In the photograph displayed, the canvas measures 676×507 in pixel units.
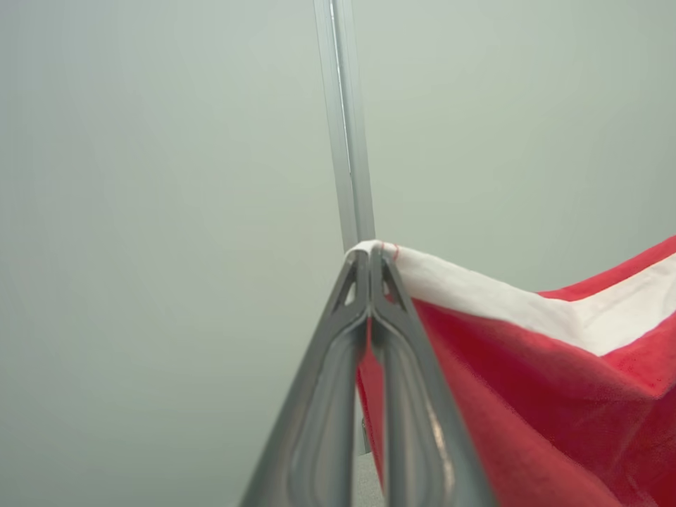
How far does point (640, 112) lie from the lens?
0.834 metres

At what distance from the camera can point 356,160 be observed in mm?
671

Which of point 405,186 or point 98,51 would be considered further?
point 405,186

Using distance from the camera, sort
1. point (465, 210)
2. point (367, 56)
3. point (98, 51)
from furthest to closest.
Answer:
point (465, 210) → point (367, 56) → point (98, 51)

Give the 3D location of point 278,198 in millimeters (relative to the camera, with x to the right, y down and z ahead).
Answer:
(-108, -101, 635)

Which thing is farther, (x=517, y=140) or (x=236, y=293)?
(x=517, y=140)

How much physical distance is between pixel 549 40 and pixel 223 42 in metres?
0.716

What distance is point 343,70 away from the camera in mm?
648

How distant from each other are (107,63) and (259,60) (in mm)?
238

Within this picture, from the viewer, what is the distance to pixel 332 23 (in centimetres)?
63.1

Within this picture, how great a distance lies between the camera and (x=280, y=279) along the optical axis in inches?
25.66

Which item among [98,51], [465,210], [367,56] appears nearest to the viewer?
[98,51]

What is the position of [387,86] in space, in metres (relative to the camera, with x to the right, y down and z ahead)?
(0.099, -0.334, 0.671)

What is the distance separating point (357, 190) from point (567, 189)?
1.763 feet

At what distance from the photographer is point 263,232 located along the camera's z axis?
24.97 inches

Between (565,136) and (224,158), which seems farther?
(565,136)

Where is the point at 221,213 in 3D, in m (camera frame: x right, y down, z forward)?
(-0.203, -0.071, 0.612)

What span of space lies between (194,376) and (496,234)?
2.248ft

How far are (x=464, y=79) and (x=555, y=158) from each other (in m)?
0.300

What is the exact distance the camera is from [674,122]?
86.9 cm

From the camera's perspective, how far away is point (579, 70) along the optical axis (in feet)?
2.539

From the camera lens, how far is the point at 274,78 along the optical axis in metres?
0.612

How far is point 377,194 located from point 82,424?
25.97 inches
